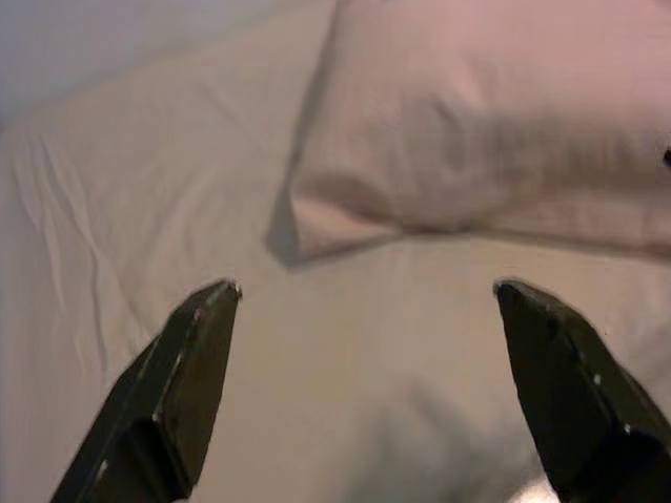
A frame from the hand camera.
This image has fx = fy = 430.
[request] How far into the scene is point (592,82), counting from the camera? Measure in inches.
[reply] That's 13.6 in.
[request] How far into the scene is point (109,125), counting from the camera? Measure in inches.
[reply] That's 29.1 in.
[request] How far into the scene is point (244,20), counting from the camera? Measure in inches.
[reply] That's 34.4 in.
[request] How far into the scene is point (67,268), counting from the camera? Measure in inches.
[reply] That's 20.8 in.
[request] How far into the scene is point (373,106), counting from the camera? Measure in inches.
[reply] That's 15.8 in.
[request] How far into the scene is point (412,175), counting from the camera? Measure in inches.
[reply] That's 16.0 in.
